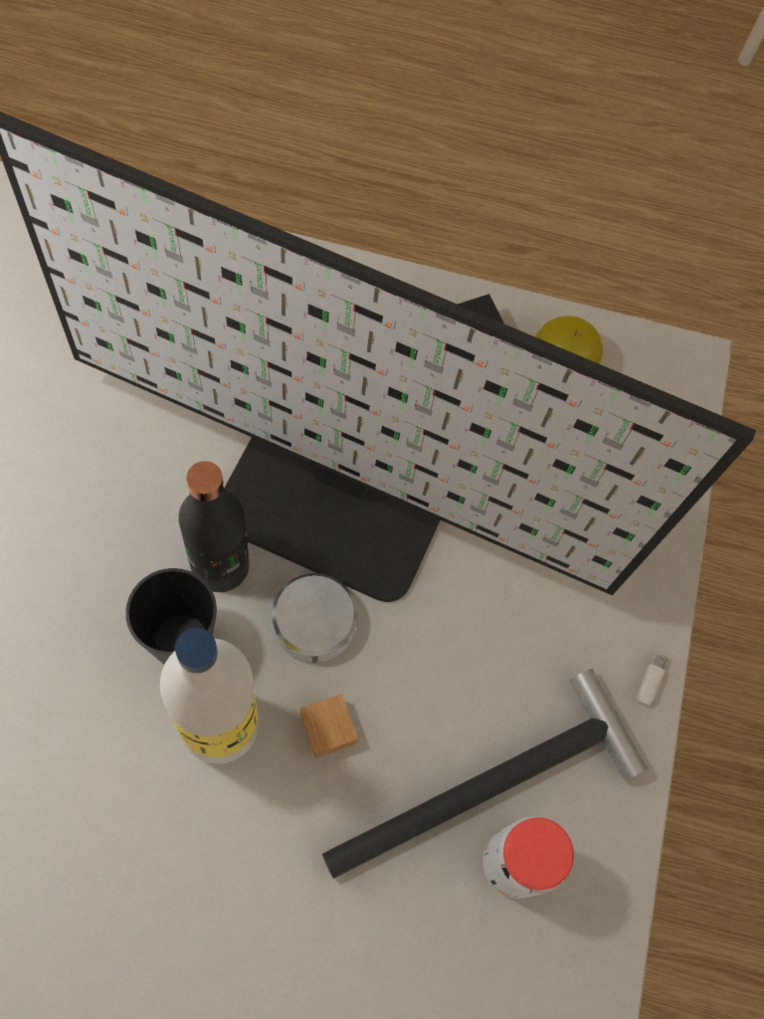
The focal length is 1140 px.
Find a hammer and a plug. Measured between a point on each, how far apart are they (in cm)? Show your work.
Hammer: at (501, 778), depth ≈ 108.9 cm
Plug: at (652, 680), depth ≈ 114.7 cm
Offset in the image plane ≈ 17.9 cm
Depth offset = 114.7 - 108.9 = 5.8 cm
Straight-line distance = sqrt(offset in the image plane^2 + depth offset^2) = sqrt(17.9^2 + 5.8^2) = 18.8 cm
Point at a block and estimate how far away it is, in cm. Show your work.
Position in the image: (328, 725)
Opposite edges: (320, 702), (337, 750)
Span in the image = sqrt((337 - 320)^2 + (750 - 702)^2) = 51 px
Physical span ≈ 4.8 cm
Depth = focal length * physical span / span in the image = 1140 * 4.8 / 51 = 107.3 cm
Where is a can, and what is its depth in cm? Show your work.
Position in the image: (314, 617)
Opposite edges: (314, 573), (314, 662)
Span in the image = 662 - 573 = 89 px
Physical span ≈ 8.8 cm
Depth = focal length * physical span / span in the image = 1140 * 8.8 / 89 = 112.7 cm
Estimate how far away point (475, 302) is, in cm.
125.2
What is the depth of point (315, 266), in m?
0.82
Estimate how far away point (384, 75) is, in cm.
233.2
